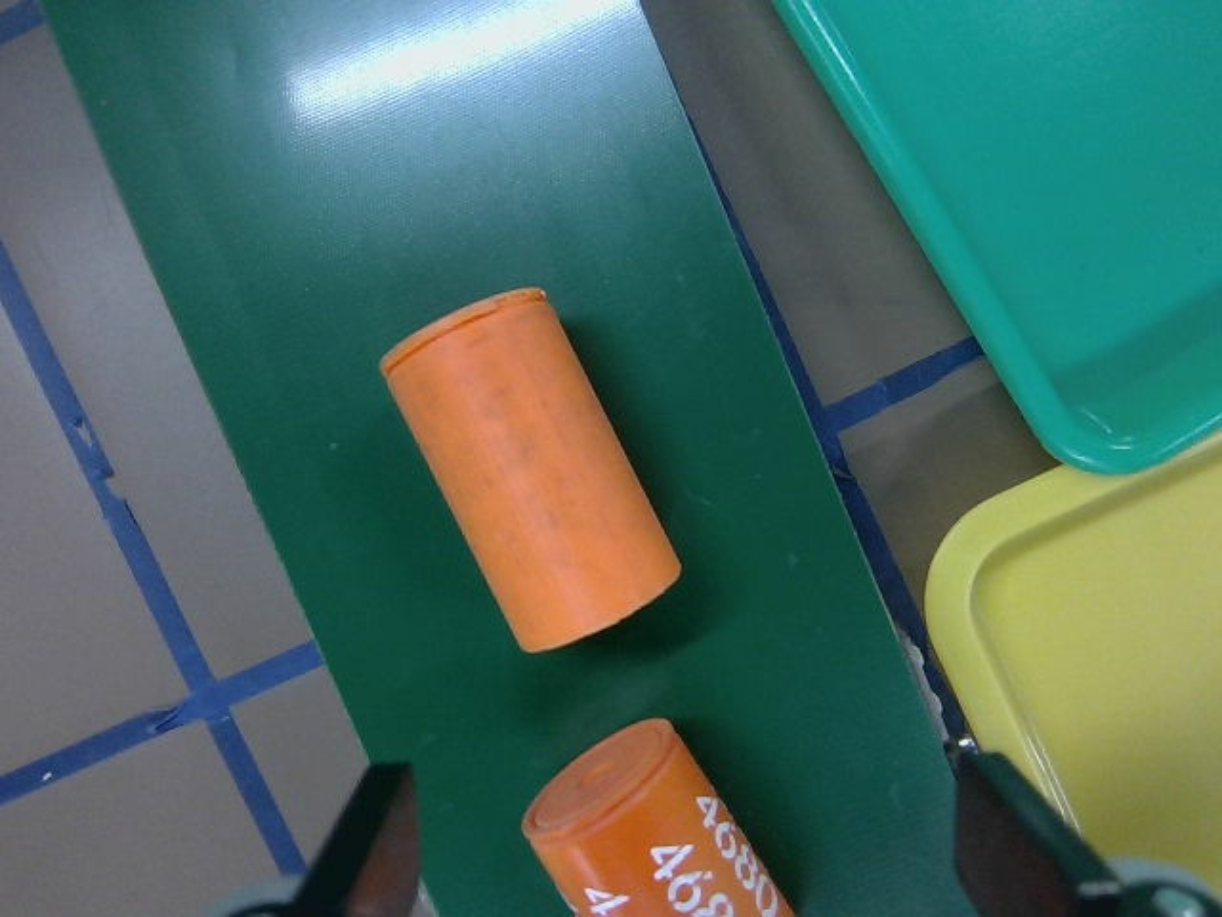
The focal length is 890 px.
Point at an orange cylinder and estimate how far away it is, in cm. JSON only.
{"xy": [499, 402], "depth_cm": 21.2}
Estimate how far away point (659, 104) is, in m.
0.232
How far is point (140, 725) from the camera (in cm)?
32.2
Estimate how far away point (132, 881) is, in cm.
32.6
